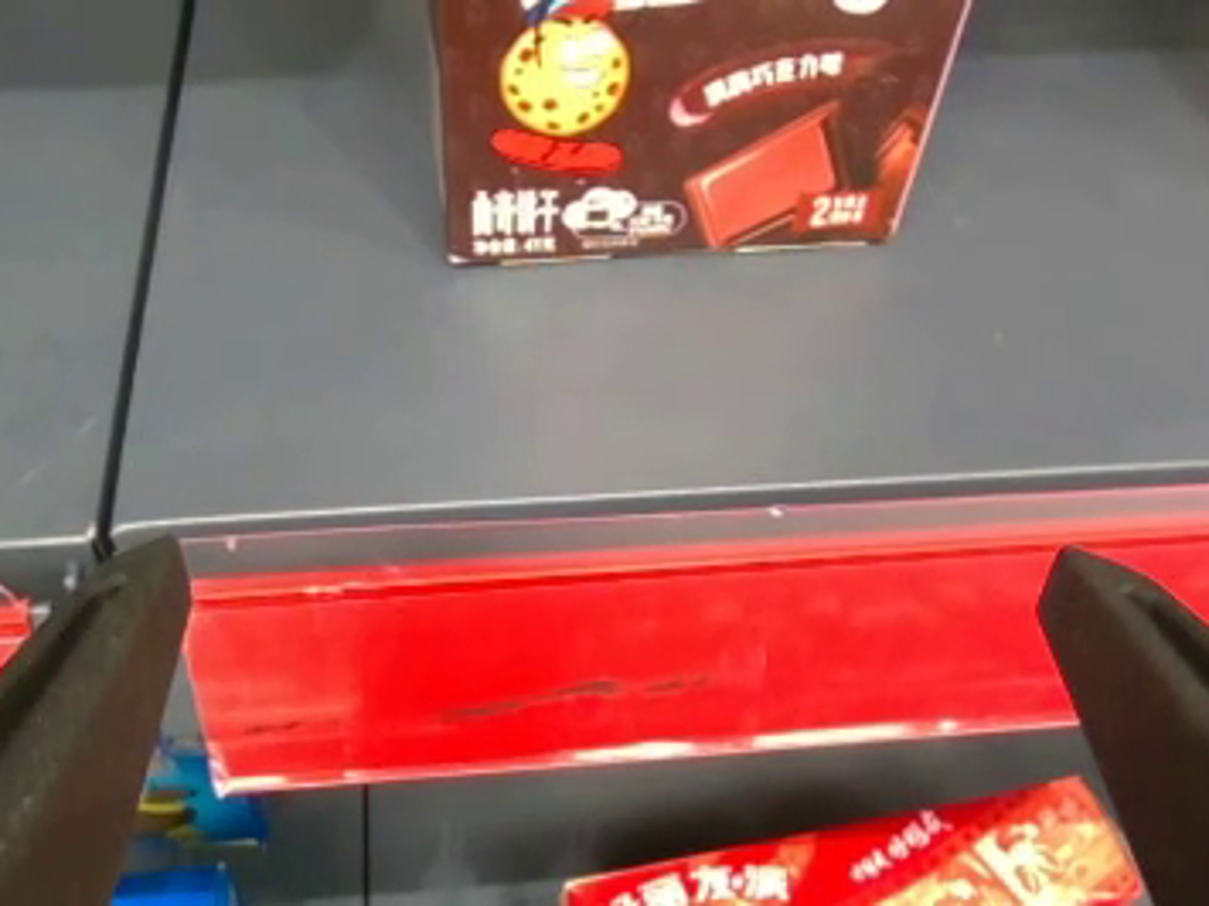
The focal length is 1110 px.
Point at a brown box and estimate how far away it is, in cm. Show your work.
Pixel: (665, 124)
Edges: (444, 132), (928, 132)
Apparent size = 928 - 444 = 484 px
Real size ≈ 8.8 cm
Distance from the camera = focal length * real size / apparent size = 1110 * 8.8 / 484 = 20.2 cm
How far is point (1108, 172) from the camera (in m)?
0.234
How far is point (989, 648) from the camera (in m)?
0.191
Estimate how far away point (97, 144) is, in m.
0.234
